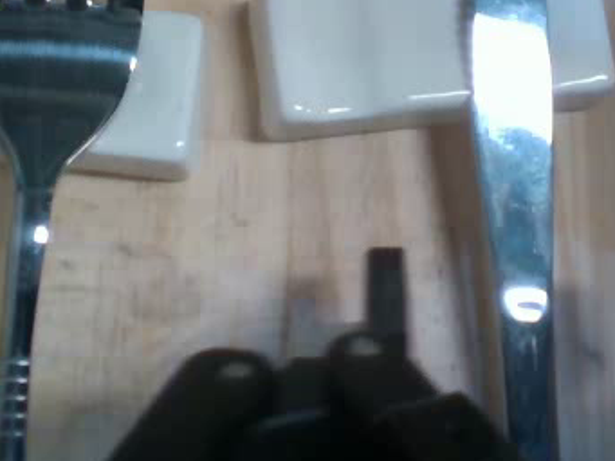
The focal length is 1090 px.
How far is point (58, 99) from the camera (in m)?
0.21
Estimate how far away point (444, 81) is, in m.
0.23
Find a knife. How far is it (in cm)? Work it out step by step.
Location: (513, 128)
Opposite edges: (473, 130), (553, 126)
Apparent size = sqrt((553 - 473)**2 + (130 - 126)**2) = 80 px
Actual size ~ 1.7 cm
Distance from the camera = focal length * actual size / apparent size = 1090 * 1.7 / 80 = 23.2 cm
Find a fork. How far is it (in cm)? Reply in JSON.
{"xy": [42, 81], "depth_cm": 20.8}
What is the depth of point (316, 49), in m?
0.22
